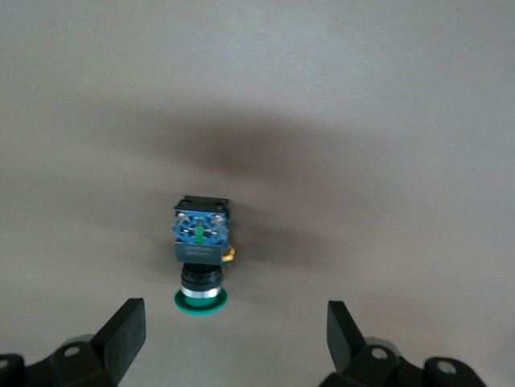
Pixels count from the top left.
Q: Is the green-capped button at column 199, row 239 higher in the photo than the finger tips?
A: Yes.
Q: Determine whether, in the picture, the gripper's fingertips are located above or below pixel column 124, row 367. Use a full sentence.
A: The gripper's fingertips appear above pixel column 124, row 367 in the picture.
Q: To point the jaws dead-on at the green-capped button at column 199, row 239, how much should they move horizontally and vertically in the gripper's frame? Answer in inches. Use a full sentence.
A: Move the gripper 1.1 in to the left and 1.0 in up.
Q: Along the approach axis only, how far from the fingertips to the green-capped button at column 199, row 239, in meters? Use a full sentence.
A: Along the gripper's pointing direction, the green-capped button at column 199, row 239 lies ahead of the fingertips by 0.045 m.
